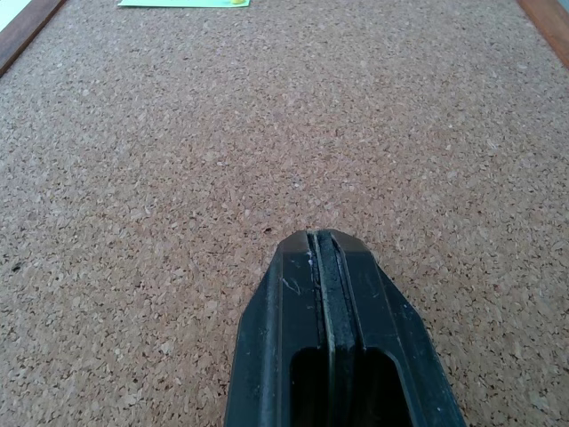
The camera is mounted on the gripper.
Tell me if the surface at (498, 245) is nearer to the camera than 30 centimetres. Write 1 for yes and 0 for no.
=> 1
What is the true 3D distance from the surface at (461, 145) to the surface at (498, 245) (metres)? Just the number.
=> 0.044
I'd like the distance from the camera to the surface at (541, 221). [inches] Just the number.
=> 4.5
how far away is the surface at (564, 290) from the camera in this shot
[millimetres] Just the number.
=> 101
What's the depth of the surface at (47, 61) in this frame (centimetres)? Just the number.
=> 17.7
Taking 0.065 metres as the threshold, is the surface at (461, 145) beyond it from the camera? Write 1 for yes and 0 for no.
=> 1
